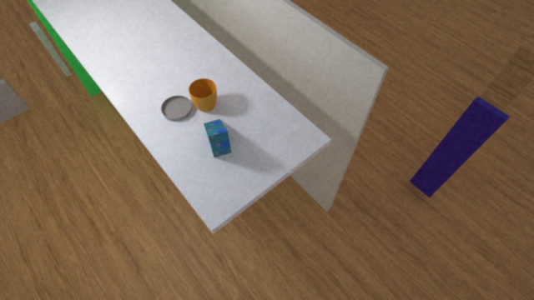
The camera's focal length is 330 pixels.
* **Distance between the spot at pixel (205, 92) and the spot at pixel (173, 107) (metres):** 0.131
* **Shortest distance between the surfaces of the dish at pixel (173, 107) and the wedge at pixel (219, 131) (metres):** 0.066
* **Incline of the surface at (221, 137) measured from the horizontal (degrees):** 89
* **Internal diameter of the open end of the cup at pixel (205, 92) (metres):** 0.093
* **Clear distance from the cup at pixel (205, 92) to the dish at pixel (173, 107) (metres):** 0.012
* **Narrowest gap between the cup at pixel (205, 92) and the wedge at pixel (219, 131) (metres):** 0.043
